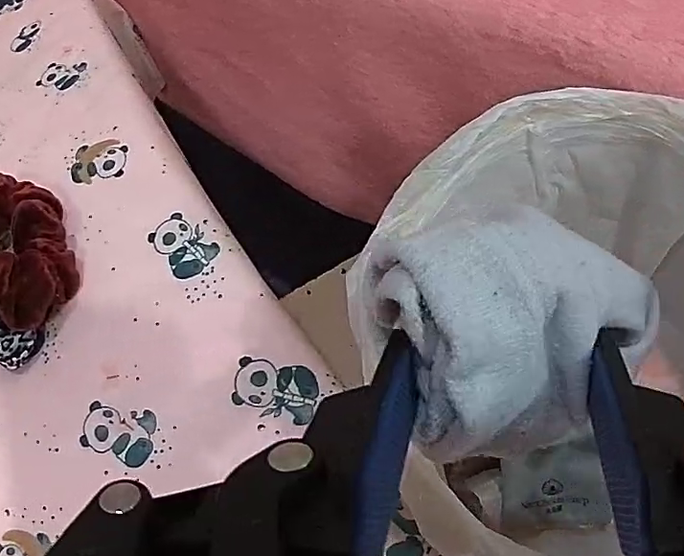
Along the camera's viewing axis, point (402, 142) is 14.8 inches out.
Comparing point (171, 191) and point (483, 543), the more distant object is point (171, 191).
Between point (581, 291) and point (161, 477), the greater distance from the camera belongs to point (161, 477).
